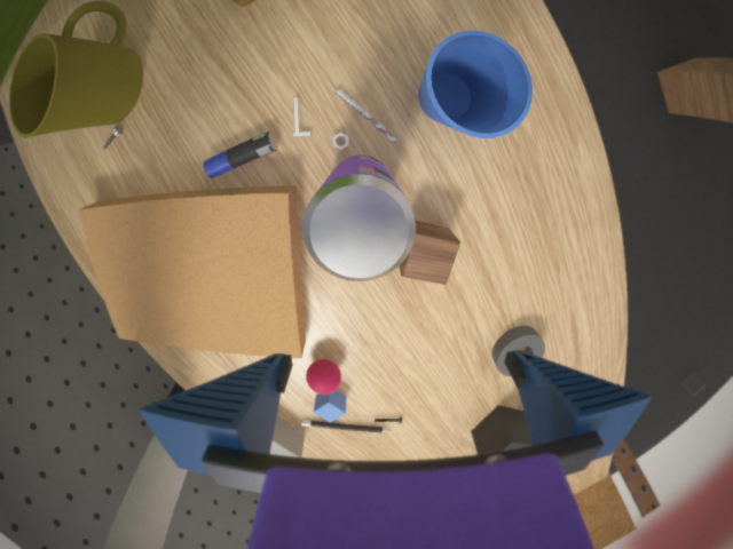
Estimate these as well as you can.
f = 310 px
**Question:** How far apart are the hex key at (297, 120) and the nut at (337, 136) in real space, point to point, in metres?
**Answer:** Approximately 0.037m.

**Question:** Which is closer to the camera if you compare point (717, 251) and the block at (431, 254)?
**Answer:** The block at (431, 254).

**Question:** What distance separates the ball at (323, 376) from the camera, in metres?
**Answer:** Approximately 0.312m.

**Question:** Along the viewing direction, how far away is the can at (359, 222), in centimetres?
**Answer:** Approximately 13.8cm.

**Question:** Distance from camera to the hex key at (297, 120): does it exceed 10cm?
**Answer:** Yes.

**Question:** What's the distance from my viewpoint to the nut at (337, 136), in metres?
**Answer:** Approximately 0.235m.

